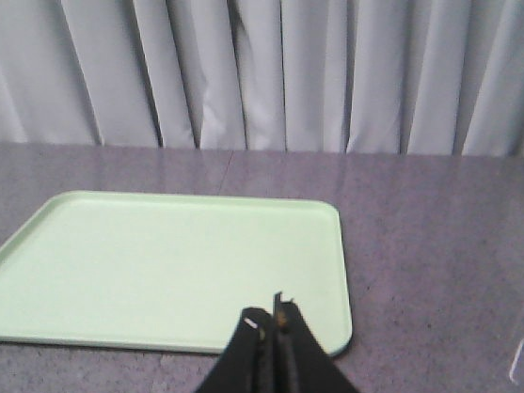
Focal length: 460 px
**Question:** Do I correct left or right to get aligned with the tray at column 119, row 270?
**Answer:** left

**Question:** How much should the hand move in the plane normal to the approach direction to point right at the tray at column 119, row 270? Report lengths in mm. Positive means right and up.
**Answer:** [-158, -159]

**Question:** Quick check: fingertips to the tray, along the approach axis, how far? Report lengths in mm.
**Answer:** 344

